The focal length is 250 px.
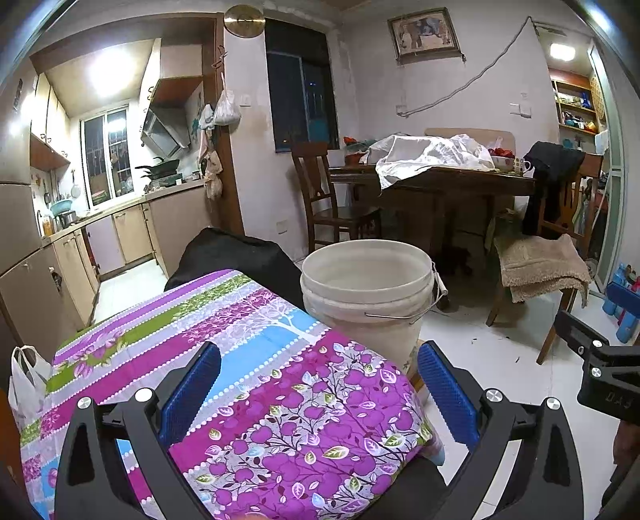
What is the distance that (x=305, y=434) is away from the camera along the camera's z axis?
21.8cm

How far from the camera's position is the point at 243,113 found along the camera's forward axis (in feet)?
4.449

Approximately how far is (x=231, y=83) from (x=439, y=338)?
1960 millimetres

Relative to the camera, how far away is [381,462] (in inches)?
7.07

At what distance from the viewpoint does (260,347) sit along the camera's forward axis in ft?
1.155

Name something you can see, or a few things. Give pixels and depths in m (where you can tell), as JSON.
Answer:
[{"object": "purple floral cloth", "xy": [227, 361], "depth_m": 0.327}, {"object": "white plastic bucket", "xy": [367, 296], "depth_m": 0.349}, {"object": "white bag", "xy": [25, 380]}]

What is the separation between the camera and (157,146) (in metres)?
2.127

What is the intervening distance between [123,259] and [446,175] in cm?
332.1

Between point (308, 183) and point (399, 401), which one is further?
point (308, 183)

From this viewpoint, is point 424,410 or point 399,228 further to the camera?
point 399,228

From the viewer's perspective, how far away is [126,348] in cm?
34.3

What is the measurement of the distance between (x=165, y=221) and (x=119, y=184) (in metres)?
2.199

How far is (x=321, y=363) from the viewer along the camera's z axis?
314 mm

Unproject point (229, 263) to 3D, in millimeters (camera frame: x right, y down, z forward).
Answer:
(-495, -45, 1289)

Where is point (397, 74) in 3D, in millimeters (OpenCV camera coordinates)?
(675, -1729, 1551)

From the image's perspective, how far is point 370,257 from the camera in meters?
0.558

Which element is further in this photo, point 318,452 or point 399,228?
point 399,228

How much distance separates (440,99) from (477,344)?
1.771 meters
